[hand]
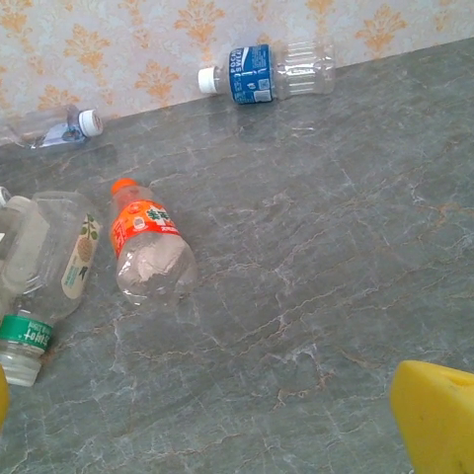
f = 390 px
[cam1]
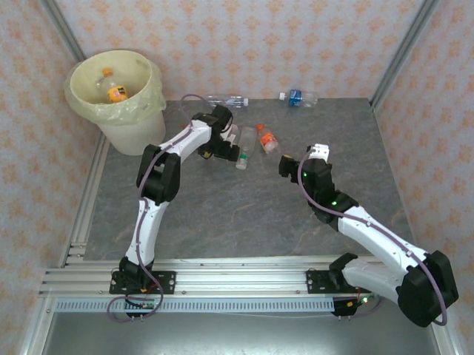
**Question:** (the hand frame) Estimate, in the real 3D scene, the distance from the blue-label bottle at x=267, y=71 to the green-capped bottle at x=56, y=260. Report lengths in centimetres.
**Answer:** It's about 31.1 centimeters.

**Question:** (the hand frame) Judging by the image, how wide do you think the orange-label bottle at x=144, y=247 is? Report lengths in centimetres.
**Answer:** It's about 5.8 centimeters across.

